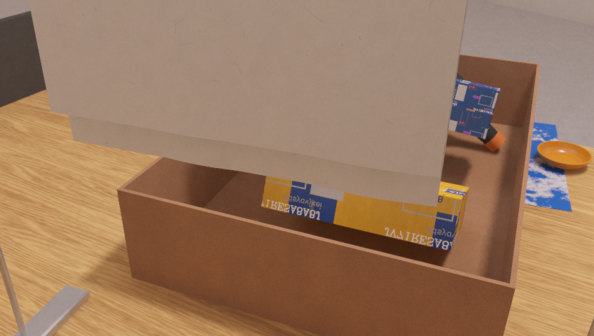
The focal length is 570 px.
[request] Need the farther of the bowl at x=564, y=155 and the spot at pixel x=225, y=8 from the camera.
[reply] bowl at x=564, y=155
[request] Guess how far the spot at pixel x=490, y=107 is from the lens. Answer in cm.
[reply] 78.3
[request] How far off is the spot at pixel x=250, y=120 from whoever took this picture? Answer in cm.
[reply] 35.1
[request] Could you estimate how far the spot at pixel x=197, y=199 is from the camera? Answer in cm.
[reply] 76.7
